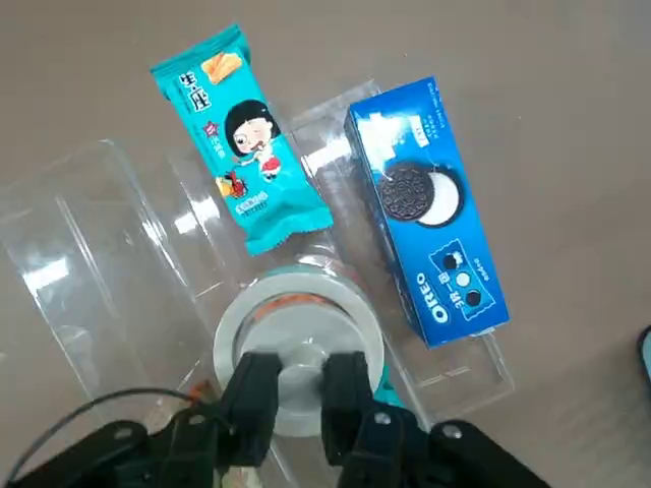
Of the metal lid at (296, 317) and the point at (496, 140), the camera is closer to the metal lid at (296, 317).
The camera's distance to the point at (391, 125) is greater than its distance to the teal snack packet at (239, 143) by 42 mm.
The distance from the teal snack packet at (239, 143) to the metal lid at (296, 317) is 112 mm.
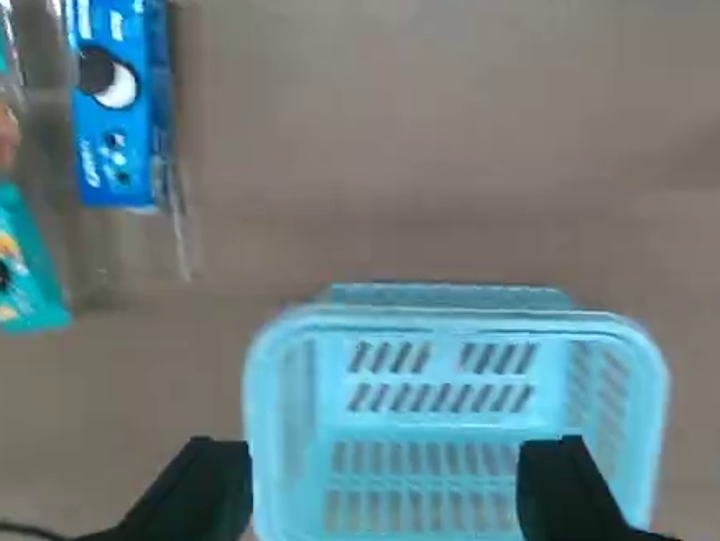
Of the blue basket at (454, 416) and the point at (129, 178), the camera is closer to the point at (129, 178).
The distance from the point at (512, 194) to the blue basket at (454, 416) is 249 mm.
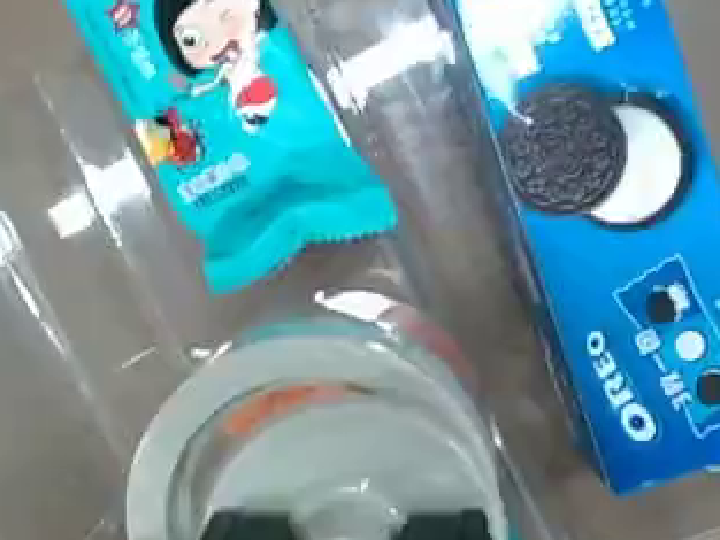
Of the point at (636, 178) and the point at (371, 88), the camera is closer to the point at (636, 178).
The distance from the point at (159, 251) to the point at (44, 189) is 50 mm.
